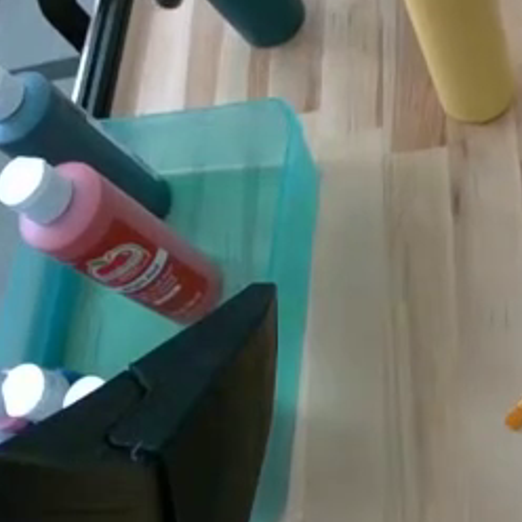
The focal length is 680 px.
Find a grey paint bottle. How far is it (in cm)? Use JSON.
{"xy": [34, 123], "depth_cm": 37.9}
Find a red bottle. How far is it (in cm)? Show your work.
Position in the image: (85, 224)
Edge pixels: (89, 275), (130, 199)
Size in pixels = √((130 - 89)² + (275 - 199)²) = 86 px
Real size ≈ 4.4 cm
Distance = focal length · real size / size in pixels = 680 · 4.4 / 86 = 34.8 cm
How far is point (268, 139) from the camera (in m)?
0.462
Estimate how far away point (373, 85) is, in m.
0.485
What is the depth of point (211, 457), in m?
0.072
